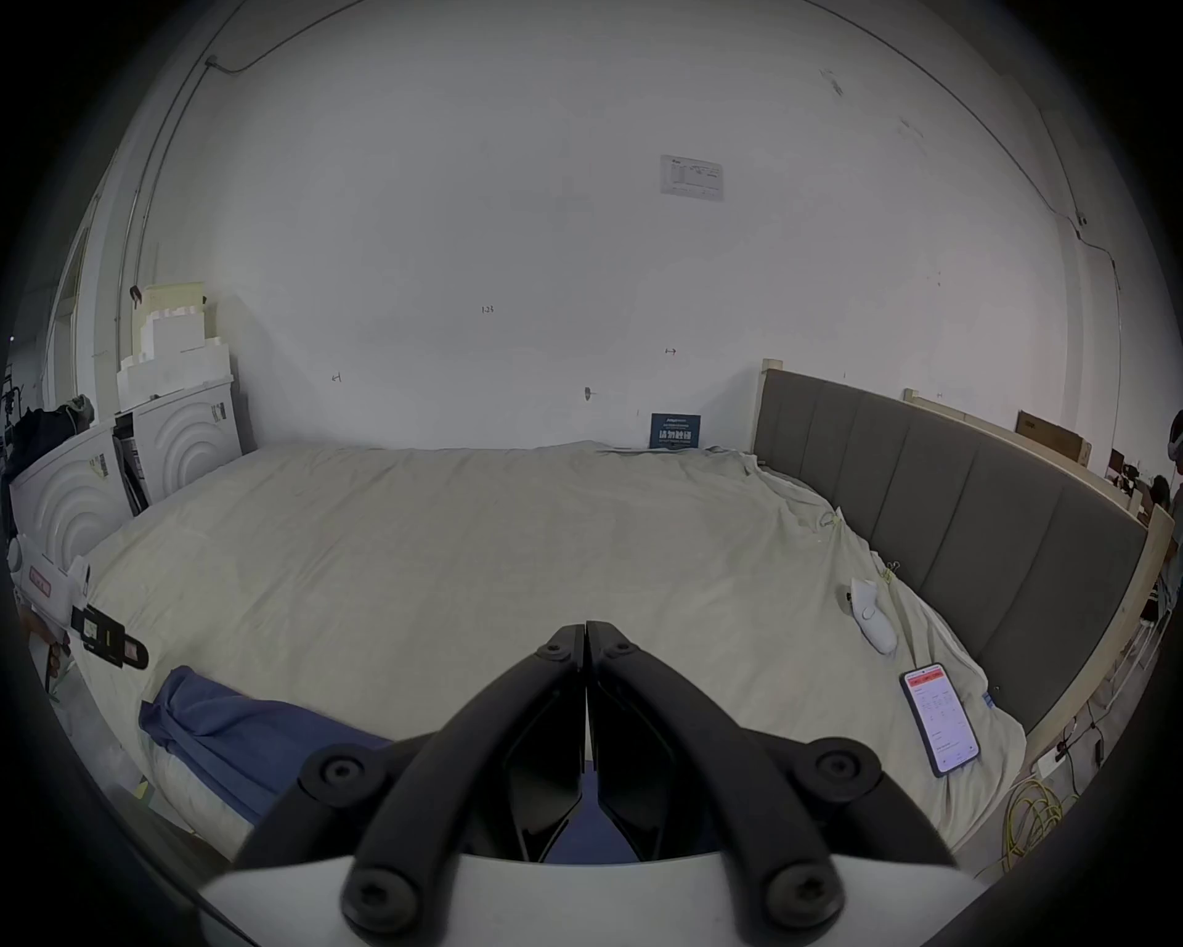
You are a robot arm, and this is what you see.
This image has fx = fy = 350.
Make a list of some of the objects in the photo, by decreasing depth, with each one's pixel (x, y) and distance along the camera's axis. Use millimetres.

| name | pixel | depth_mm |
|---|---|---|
| dark blue sign | [667, 431] | 1203 |
| white paper notice | [682, 176] | 871 |
| white handheld device | [878, 630] | 352 |

